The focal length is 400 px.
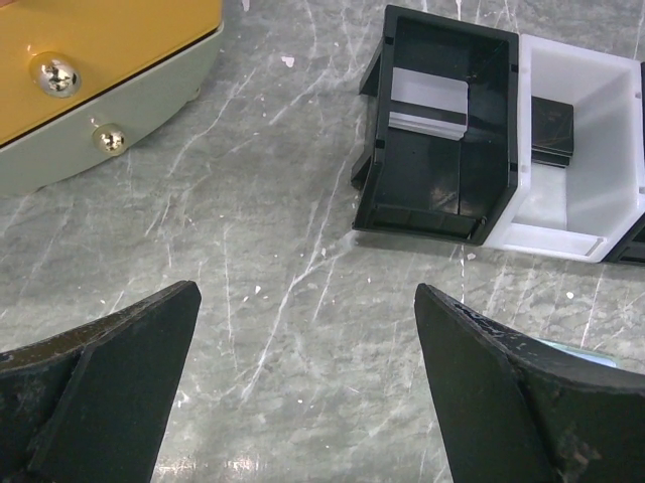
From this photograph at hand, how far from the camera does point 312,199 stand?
36.5 cm

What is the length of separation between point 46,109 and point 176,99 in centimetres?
9.6

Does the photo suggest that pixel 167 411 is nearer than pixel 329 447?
Yes

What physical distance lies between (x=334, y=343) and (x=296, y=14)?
323 mm

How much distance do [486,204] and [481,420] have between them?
0.28 m

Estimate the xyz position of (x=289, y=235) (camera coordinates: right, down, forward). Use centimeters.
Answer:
(-2.9, -0.7, 35.6)

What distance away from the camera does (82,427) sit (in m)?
0.08

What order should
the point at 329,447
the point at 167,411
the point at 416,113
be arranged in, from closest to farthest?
the point at 167,411 → the point at 329,447 → the point at 416,113

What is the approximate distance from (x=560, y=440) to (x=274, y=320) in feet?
0.96

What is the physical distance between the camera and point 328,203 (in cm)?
36.7

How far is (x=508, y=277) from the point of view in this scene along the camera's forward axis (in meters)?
0.39

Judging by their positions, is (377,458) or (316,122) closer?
(377,458)

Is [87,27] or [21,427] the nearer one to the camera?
[21,427]

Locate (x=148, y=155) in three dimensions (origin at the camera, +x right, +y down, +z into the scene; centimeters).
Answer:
(-15.3, -7.8, 34.7)

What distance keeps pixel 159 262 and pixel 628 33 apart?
1.892 ft

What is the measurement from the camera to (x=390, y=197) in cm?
37.3

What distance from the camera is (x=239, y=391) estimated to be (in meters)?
0.33

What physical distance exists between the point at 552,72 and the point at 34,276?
1.610ft

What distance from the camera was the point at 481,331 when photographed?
9.8 cm

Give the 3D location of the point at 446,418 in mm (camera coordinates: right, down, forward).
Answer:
(37, 52, 116)

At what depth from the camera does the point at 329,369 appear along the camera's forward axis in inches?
13.53

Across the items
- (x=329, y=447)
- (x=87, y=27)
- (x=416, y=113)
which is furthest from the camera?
(x=416, y=113)

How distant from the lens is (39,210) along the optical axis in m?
0.33
